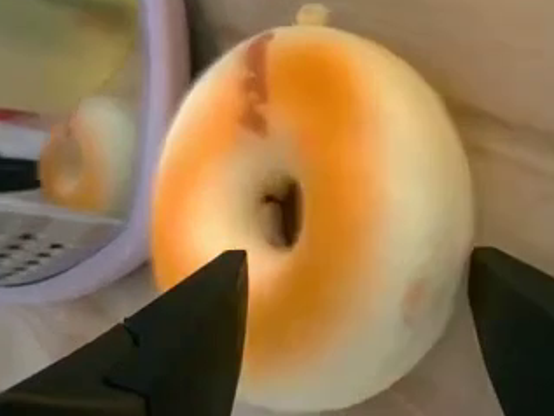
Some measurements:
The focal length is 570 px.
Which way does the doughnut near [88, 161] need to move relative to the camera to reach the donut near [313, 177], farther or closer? Closer.
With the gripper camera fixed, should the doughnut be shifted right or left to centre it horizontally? Right.
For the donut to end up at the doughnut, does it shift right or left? Left.
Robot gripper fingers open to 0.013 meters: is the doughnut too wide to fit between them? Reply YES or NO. YES.
